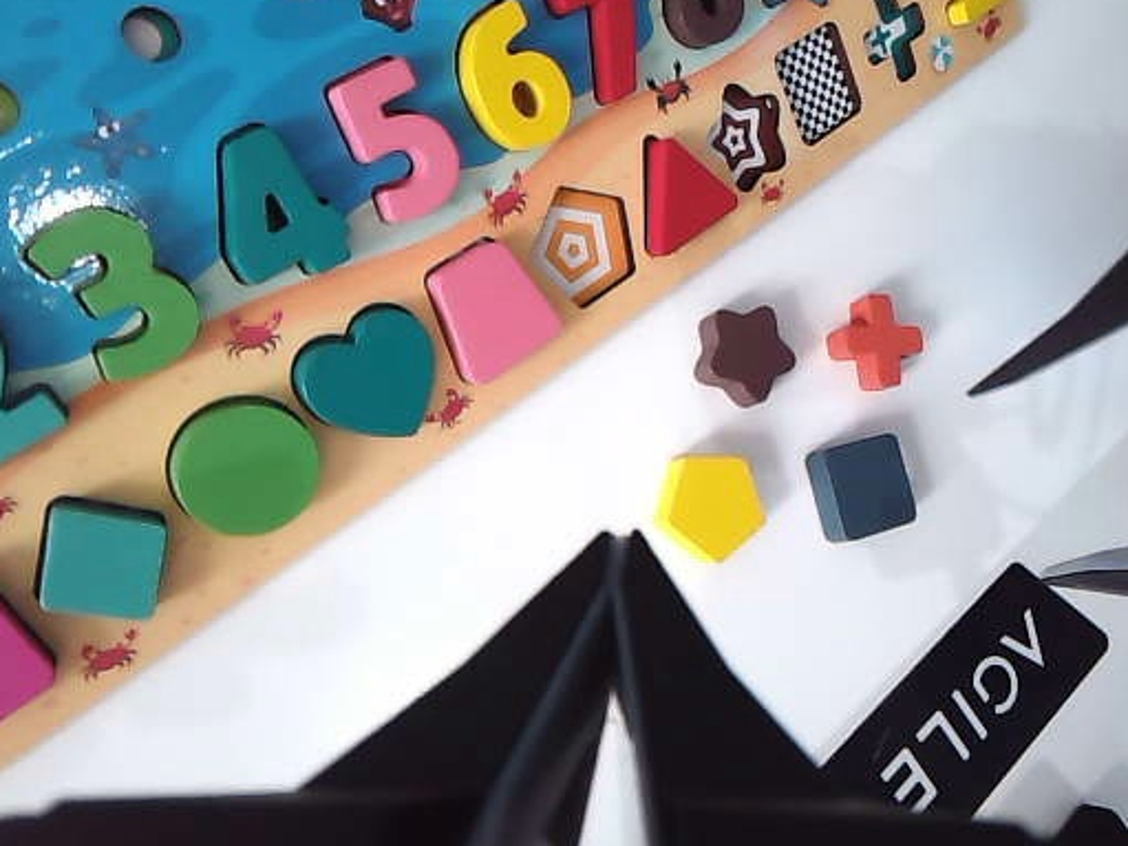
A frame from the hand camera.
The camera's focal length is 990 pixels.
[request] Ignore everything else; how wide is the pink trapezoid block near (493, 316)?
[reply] 1.2 in
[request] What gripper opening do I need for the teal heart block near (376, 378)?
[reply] 1.4 in
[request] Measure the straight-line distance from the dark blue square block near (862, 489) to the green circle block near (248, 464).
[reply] 7.7 in
